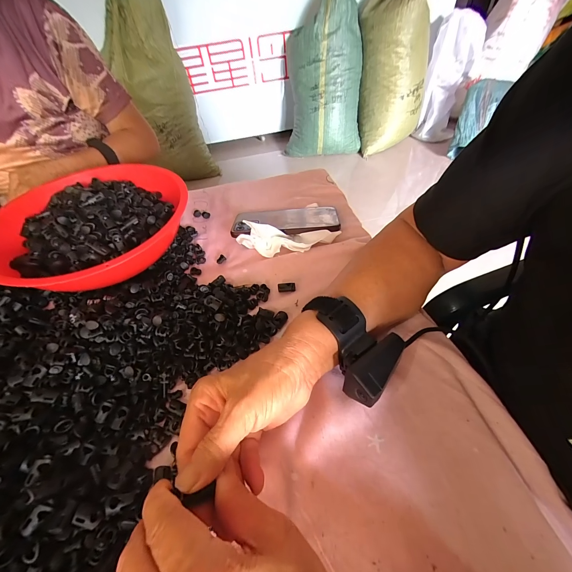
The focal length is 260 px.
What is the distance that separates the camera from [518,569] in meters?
0.179

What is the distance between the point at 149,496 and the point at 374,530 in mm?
164

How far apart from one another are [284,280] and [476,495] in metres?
0.271

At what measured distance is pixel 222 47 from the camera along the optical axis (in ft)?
4.494

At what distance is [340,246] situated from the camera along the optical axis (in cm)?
36.3

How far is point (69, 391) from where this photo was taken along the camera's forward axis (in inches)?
9.63

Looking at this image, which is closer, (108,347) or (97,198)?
(108,347)

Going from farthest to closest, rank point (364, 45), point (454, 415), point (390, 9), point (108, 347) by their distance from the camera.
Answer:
1. point (364, 45)
2. point (390, 9)
3. point (108, 347)
4. point (454, 415)

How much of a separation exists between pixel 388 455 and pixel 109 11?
1.700m

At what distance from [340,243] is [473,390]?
0.722 feet

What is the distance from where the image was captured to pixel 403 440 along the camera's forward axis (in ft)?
0.755

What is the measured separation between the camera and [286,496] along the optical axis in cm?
20.9

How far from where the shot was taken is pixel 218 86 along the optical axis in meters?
1.509

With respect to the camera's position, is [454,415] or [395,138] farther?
[395,138]

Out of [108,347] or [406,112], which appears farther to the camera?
[406,112]

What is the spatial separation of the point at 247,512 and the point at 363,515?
107mm

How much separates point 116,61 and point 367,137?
1262mm

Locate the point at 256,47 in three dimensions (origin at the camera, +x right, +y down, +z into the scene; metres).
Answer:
(-0.158, -1.299, 1.430)

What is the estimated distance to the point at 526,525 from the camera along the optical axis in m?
0.191

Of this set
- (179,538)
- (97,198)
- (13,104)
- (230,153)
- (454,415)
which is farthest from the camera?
(230,153)

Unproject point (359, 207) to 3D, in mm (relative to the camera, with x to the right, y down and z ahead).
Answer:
(475, -508, 1696)

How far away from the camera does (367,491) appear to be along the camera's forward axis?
0.211 metres

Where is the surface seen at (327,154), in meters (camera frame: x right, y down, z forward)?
(0.251, -0.796, 1.588)
